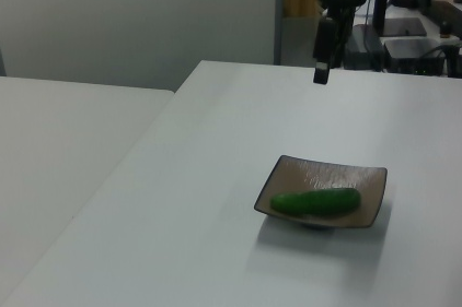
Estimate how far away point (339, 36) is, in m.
1.02
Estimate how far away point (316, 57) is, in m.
1.01
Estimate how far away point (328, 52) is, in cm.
99.8
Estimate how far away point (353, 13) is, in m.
1.08
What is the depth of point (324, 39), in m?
0.99
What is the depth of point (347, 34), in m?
1.07
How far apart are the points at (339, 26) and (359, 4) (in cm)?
4.1
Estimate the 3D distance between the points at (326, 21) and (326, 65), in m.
0.07
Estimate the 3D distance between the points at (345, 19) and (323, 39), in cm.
7.8
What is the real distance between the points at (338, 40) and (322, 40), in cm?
3.9
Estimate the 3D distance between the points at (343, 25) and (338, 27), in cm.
1.2
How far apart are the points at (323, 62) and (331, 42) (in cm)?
4.1
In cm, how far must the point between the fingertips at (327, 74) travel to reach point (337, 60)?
4.5
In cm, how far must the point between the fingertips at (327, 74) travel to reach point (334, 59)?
4.5
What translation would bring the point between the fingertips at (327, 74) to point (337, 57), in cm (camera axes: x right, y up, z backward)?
2.2, 3.5, -2.2
